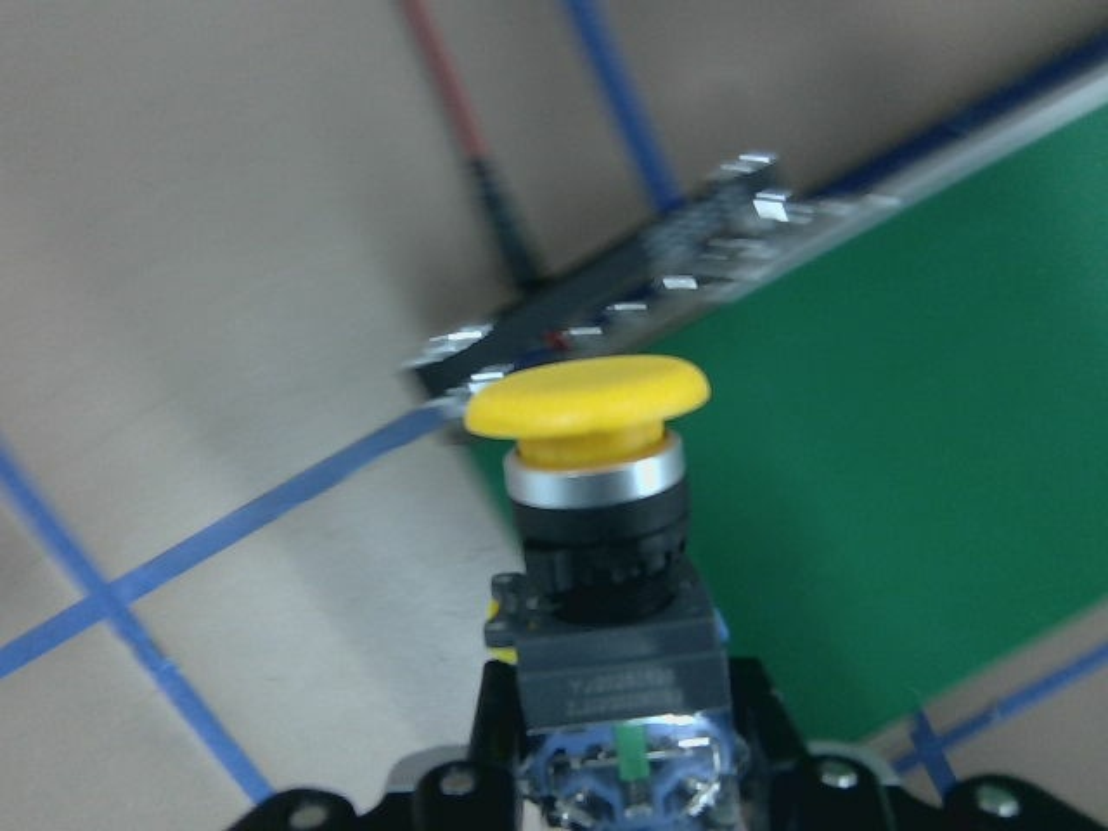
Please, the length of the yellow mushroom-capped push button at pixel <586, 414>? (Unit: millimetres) 41
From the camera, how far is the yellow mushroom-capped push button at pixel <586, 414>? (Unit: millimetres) 127
